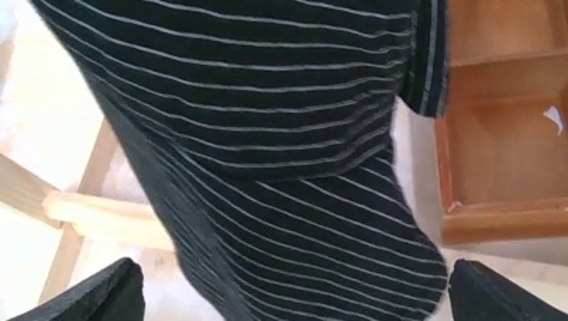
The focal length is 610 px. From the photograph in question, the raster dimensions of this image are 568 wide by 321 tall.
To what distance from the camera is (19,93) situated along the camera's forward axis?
1.512 feet

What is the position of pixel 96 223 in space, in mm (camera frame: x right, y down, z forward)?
(-106, 36, 351)

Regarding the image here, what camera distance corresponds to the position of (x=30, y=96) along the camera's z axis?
457 millimetres

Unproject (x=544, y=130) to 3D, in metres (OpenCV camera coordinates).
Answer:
(0.152, -0.018, 0.347)

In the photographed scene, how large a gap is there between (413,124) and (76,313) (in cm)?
29.5

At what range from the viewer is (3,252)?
0.409 meters

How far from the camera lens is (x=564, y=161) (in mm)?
337

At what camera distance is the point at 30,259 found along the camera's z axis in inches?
15.83

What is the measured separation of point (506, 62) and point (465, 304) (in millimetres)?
225

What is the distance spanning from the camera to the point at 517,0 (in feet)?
1.262

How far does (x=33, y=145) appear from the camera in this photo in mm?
439

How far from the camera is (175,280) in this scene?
37.1cm

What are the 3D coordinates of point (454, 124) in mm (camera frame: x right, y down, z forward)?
(101, -21, 357)

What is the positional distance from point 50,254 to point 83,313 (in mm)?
285

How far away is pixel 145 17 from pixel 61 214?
0.919 feet

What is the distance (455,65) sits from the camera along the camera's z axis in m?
0.329
